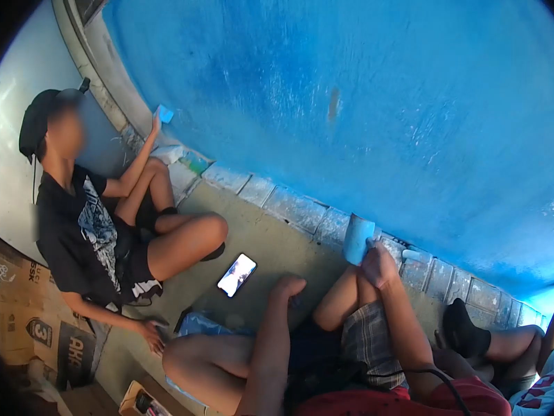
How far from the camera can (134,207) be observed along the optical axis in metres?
0.714

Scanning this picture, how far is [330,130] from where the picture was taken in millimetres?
462

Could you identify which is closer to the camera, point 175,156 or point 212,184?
point 212,184

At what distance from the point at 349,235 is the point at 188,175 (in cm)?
79.7

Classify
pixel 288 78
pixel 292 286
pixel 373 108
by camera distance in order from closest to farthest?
pixel 373 108 → pixel 288 78 → pixel 292 286

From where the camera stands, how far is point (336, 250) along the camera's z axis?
66.5 cm

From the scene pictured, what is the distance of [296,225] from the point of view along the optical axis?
72.3 cm

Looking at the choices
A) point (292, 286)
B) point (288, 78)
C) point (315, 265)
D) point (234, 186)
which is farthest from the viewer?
point (234, 186)

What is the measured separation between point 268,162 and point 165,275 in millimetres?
515

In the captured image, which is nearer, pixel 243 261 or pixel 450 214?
pixel 450 214

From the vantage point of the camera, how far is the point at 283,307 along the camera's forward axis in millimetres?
484

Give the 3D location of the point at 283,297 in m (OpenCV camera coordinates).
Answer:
(0.014, 0.228, 0.511)

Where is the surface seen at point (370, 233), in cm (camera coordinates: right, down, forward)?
(22.3, 6.0, 47.2)

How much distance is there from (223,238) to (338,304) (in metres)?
0.361

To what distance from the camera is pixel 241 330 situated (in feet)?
1.593

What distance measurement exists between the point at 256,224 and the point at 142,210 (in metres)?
0.503

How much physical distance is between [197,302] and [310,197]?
1.789ft

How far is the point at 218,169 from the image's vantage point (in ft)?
2.933

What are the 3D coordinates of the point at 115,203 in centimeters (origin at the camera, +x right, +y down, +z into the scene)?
(-71.1, -2.1, 73.3)

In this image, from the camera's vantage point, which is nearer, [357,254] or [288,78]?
[288,78]

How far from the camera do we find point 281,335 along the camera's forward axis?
0.406 meters

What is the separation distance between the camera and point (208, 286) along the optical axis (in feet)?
2.096

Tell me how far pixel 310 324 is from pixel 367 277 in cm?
19.6
